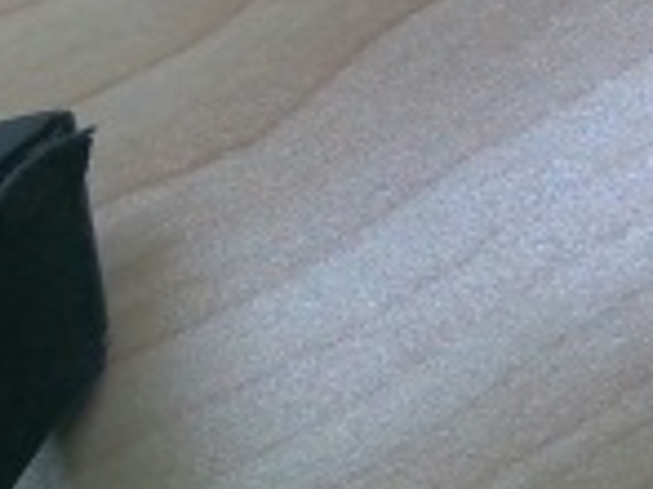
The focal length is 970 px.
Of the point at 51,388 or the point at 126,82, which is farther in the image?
the point at 126,82

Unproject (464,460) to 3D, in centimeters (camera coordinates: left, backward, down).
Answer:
(-1.4, -9.4, 2.1)

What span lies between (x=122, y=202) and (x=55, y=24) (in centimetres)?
2.4

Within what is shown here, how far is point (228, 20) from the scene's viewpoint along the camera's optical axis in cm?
11.3

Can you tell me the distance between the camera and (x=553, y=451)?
0.304ft

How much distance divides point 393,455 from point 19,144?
4.4 centimetres

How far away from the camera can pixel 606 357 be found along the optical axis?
95mm

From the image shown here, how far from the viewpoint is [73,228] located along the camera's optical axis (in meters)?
0.086

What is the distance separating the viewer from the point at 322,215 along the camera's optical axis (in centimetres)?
10.4

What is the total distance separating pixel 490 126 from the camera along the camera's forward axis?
10.4cm

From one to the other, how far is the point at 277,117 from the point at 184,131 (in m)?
0.010

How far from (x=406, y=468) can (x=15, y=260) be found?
0.041m

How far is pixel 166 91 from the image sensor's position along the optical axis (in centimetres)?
11.1

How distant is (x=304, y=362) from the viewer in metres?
0.099

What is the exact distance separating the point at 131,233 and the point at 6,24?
31 mm

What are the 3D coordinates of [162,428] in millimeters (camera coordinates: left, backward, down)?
(15, -100, 18)

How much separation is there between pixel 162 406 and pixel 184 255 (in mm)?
15

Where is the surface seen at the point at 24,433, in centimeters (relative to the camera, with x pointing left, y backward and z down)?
(2.3, -8.1, 1.4)

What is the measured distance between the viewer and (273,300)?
10.2 centimetres
